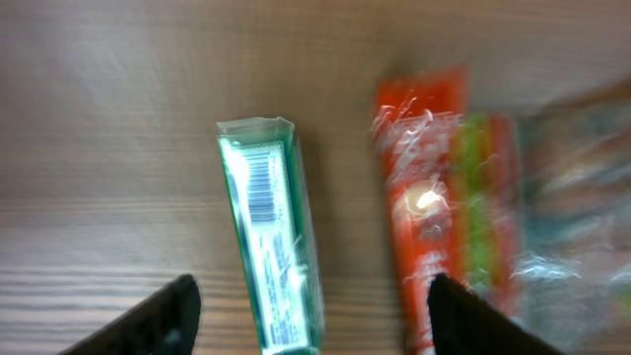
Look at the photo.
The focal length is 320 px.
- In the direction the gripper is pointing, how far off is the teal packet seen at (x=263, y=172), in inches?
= 1.0
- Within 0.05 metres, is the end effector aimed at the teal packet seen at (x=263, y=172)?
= Yes.
